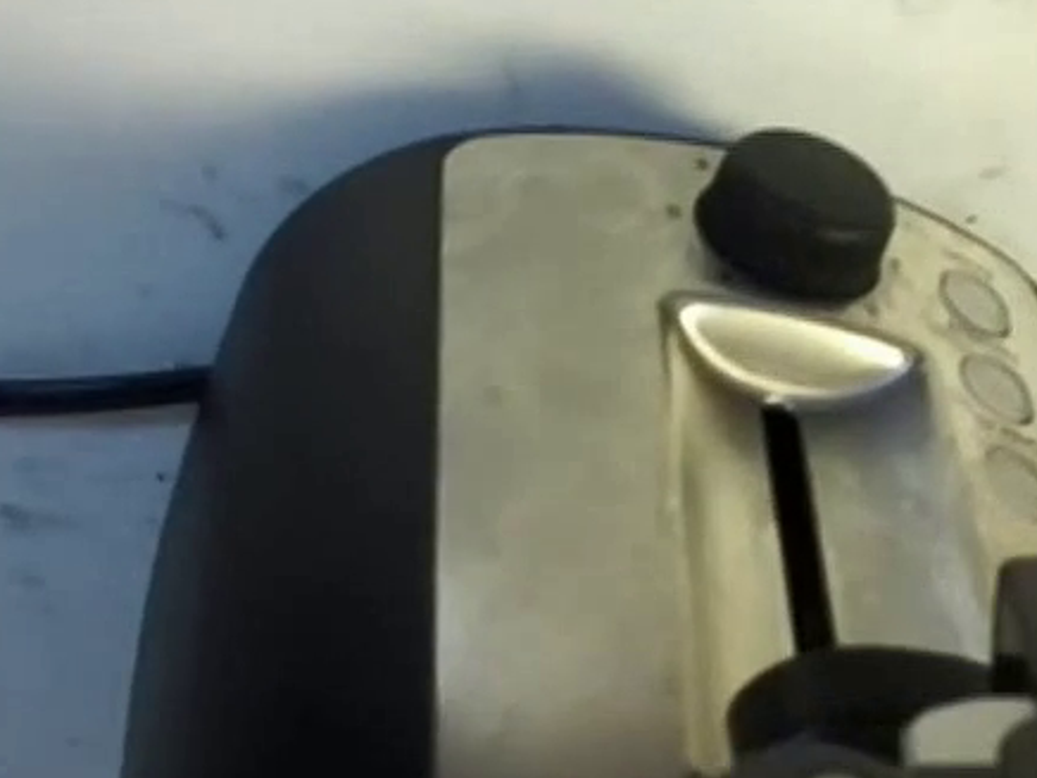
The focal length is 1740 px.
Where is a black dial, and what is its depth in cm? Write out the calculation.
Pixel: (795, 212)
Opposite edges: (715, 174), (881, 257)
Size in the image = √((881 - 715)² + (257 - 174)²) = 186 px
Physical size ≈ 2.7 cm
Depth = focal length × physical size / size in the image = 1740 × 2.7 / 186 = 25.3 cm
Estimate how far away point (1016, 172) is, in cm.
31.5
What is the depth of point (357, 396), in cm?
22.3
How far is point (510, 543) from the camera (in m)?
0.20
